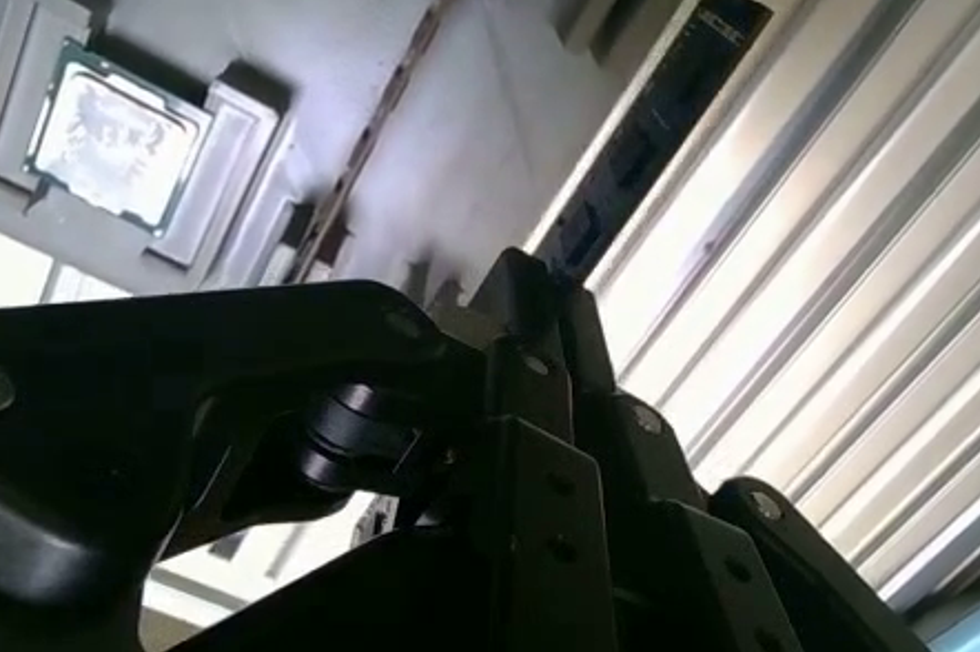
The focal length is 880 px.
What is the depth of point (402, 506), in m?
0.108
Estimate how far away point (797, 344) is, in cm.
26.8
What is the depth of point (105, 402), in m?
0.078
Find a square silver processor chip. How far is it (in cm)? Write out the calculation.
Pixel: (114, 140)
Edges: (45, 107), (190, 169)
Apparent size = sqrt((190 - 45)^2 + (169 - 107)^2) = 158 px
Real size: about 3.7 cm
Distance from the camera = focal length * real size / apparent size = 880 * 3.7 / 158 = 20.6 cm
